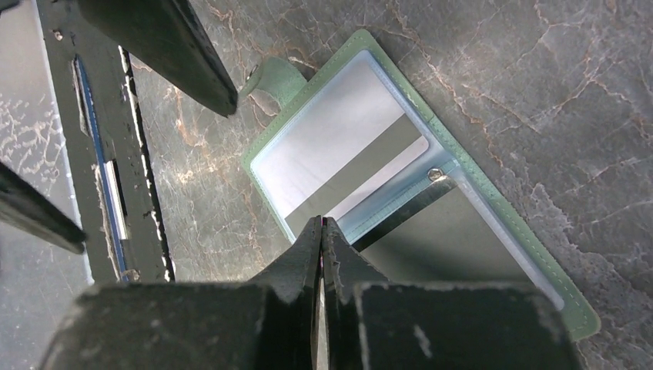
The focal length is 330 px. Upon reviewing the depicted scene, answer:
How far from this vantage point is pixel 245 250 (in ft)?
0.709

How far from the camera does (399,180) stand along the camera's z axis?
0.150 m

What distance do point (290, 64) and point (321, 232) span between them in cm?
10.3

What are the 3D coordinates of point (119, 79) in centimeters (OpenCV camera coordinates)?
(-17.0, -8.9, 27.4)

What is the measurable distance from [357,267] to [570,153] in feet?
0.324

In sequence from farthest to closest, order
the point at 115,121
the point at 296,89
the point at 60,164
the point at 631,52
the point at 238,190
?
the point at 60,164
the point at 115,121
the point at 238,190
the point at 296,89
the point at 631,52

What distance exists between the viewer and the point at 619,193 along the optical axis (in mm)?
120

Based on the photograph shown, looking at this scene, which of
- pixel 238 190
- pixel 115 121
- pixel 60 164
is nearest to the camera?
pixel 238 190

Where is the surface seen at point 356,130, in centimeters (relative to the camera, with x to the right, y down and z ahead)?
(1.5, -2.7, 15.9)

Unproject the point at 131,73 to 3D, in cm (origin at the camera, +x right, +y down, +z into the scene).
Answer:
(-15.8, -9.2, 26.9)

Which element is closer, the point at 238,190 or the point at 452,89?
the point at 452,89

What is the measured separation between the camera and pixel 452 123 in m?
0.147

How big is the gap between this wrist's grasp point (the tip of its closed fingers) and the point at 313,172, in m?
0.034

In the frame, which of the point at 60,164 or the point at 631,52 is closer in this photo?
the point at 631,52

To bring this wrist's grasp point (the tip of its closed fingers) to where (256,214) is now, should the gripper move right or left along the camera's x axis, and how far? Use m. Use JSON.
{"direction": "left", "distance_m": 0.042}

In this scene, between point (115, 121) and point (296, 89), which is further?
point (115, 121)

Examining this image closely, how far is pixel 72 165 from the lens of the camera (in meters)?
0.317

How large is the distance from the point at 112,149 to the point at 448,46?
0.913 ft

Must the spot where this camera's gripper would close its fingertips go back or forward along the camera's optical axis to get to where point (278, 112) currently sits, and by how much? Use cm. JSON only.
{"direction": "forward", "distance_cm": 4.5}

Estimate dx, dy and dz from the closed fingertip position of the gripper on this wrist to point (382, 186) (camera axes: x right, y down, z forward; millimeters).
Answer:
(28, -16, 5)

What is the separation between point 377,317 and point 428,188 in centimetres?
11.6

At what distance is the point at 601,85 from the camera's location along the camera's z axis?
0.120m

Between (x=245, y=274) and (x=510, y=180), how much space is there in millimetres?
163

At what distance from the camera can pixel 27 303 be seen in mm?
403

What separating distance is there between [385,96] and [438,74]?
0.083ft

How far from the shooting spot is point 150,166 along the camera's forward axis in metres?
0.263

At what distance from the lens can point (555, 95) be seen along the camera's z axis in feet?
0.416
